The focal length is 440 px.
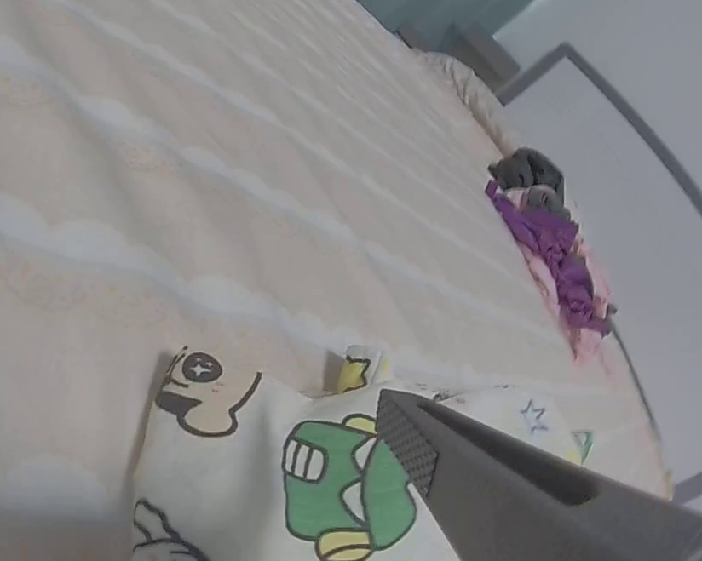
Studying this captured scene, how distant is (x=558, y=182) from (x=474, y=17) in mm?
1101

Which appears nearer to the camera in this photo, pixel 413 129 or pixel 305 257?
pixel 305 257

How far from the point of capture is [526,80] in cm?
168.1

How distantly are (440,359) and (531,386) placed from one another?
194 mm

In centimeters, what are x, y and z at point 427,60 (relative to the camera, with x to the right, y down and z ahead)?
(29.5, -71.2, 143.6)

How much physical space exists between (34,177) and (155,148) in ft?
0.22

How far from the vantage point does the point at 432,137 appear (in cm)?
70.7

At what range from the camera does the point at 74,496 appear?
9.4 centimetres

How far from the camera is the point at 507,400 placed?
0.935 ft

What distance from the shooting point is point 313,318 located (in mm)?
216

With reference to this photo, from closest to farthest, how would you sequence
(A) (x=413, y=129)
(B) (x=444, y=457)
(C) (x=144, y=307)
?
1. (B) (x=444, y=457)
2. (C) (x=144, y=307)
3. (A) (x=413, y=129)

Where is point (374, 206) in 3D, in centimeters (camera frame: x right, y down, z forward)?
(1.9, -5.6, 35.1)

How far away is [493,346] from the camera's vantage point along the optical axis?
41.7 centimetres

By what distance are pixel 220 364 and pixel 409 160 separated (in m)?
0.43

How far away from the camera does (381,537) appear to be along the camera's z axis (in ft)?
0.43

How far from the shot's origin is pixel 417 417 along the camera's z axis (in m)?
0.10

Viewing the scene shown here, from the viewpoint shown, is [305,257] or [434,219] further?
[434,219]

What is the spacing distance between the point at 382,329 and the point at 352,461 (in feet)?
0.42

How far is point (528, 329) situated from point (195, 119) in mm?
472

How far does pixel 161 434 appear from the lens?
113 mm

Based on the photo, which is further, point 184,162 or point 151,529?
point 184,162

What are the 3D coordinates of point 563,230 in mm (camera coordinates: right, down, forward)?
(386, -75, 818)

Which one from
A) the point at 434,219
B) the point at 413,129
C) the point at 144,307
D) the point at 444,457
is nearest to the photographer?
the point at 444,457
